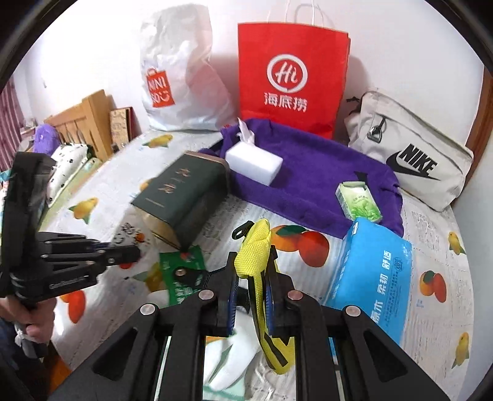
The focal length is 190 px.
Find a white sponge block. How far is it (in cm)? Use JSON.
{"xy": [254, 163], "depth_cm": 27.9}
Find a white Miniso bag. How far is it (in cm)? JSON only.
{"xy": [182, 83], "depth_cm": 31.2}
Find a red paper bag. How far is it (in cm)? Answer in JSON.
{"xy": [289, 77], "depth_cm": 30.9}
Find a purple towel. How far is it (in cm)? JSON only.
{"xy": [311, 179], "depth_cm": 31.9}
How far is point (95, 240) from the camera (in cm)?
15.8
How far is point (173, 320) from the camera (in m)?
0.06
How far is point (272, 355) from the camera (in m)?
0.10
